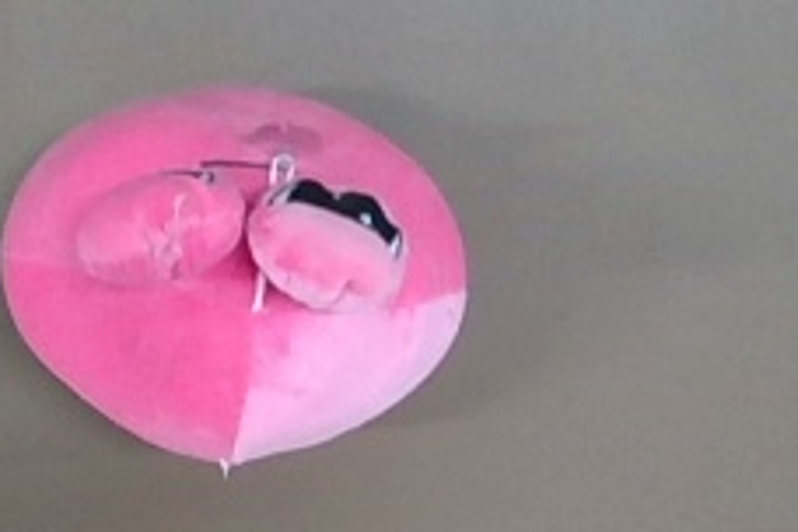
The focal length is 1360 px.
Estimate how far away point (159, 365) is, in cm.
50.5
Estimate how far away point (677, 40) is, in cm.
61.7
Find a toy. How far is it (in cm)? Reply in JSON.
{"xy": [232, 267], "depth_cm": 47.6}
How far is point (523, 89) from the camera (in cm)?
62.1
